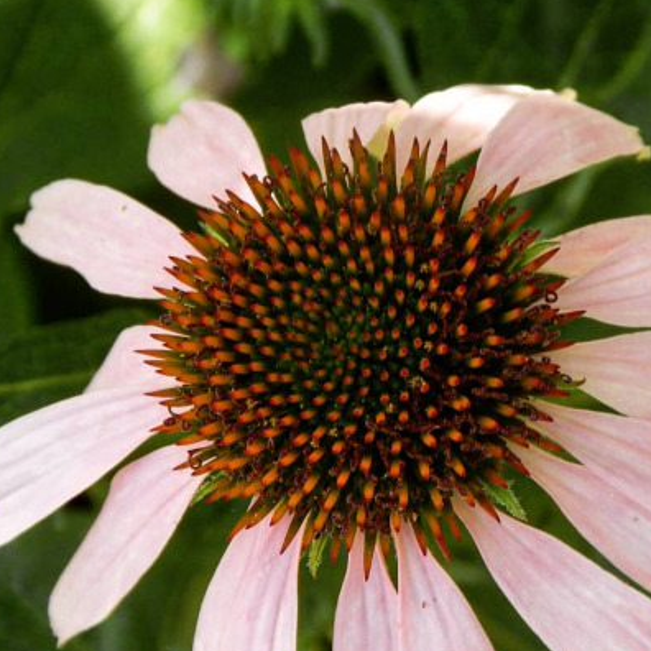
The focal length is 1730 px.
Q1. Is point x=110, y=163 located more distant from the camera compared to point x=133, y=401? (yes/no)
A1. Yes

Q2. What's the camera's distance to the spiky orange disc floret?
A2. 13.7 centimeters

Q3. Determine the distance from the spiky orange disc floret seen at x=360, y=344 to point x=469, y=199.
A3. 1.5 centimeters

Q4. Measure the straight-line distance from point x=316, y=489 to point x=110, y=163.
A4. 6.4 centimeters

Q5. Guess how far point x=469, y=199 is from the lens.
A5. 14.1 centimeters

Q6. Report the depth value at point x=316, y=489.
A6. 14.0 centimeters

